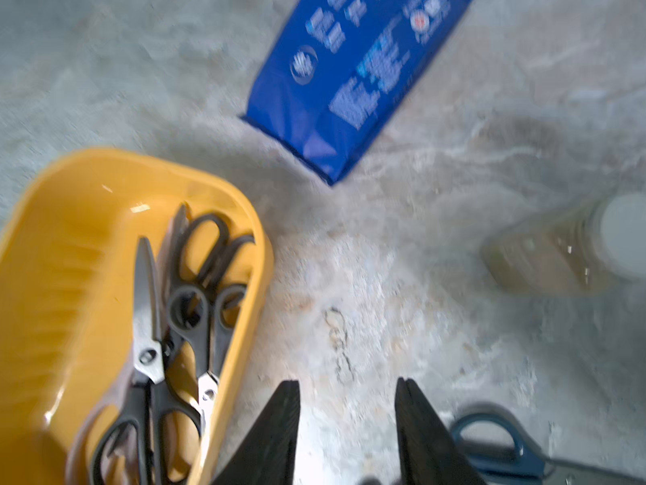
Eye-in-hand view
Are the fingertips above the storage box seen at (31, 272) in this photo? no
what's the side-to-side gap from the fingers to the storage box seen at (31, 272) left 8 inches
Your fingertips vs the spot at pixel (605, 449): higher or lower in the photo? higher
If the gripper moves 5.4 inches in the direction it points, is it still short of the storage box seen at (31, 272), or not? no
